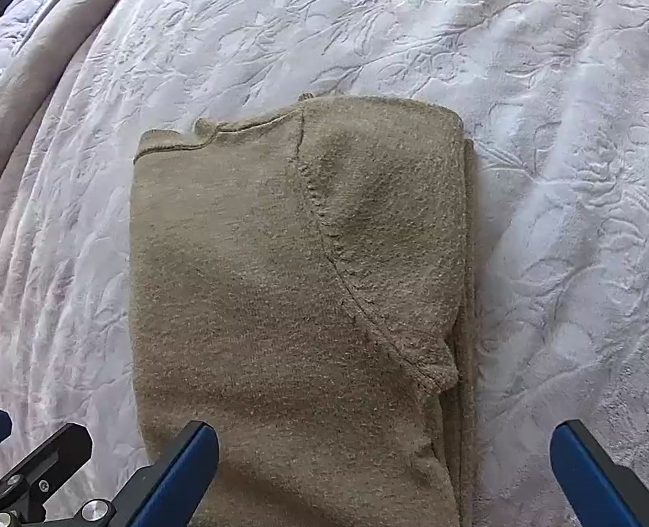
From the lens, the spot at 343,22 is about two hundred eighty-three millimetres away.
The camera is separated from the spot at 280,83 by two hundred eighty-eight millimetres.
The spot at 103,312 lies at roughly three hundred one millimetres from the camera.
